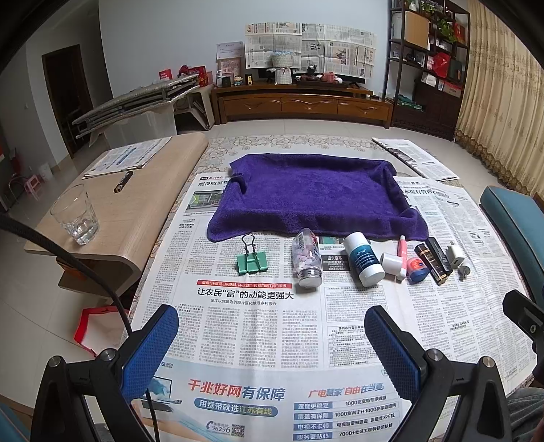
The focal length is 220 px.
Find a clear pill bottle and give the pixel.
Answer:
(306, 258)

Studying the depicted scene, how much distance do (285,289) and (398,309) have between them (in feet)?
0.517

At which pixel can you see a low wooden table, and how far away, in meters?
[137, 208], 0.361 meters

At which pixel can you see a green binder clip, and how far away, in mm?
(251, 262), 303 mm

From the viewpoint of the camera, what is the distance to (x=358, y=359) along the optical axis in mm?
206

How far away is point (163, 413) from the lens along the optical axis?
0.157 metres

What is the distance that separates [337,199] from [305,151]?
22.9 cm

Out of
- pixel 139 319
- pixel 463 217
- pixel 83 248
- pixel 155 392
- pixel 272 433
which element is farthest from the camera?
pixel 463 217

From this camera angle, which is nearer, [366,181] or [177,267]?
[177,267]

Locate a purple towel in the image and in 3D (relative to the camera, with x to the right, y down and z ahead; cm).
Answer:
[315,194], at (8.3, -5.2, 42.4)

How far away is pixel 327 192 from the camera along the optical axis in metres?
0.427

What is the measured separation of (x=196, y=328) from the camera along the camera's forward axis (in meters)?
0.243

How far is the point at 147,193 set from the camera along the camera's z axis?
15.59 inches

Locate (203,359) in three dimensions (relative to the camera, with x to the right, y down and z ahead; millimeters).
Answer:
(-79, 157, 213)

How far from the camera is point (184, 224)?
0.383m

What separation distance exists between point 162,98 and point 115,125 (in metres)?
0.490

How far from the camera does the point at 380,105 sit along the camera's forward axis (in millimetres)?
1859

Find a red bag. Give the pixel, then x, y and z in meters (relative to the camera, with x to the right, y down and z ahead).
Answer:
(97, 328), at (-0.458, 0.264, 0.395)

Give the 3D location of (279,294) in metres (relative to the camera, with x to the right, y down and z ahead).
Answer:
(0.009, 0.094, 0.276)

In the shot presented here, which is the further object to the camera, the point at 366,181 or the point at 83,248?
the point at 366,181

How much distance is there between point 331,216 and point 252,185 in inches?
7.39

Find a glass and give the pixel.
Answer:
(75, 217)

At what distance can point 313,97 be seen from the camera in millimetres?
1872
